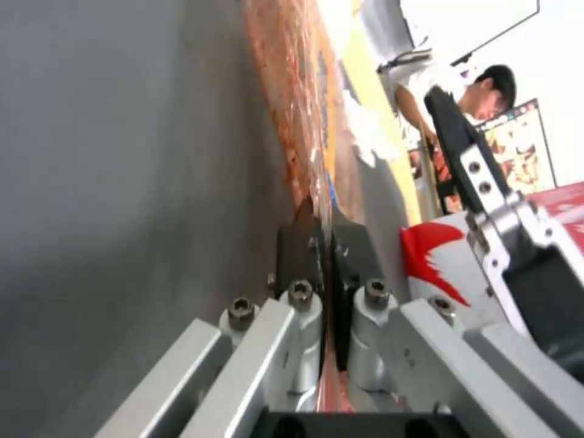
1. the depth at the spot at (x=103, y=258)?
8.8 centimeters
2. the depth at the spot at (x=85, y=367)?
7.8 centimeters
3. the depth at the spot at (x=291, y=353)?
8.4 centimeters
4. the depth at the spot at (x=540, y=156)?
127.7 centimeters
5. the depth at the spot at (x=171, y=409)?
6.4 centimeters
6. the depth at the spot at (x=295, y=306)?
9.5 centimeters
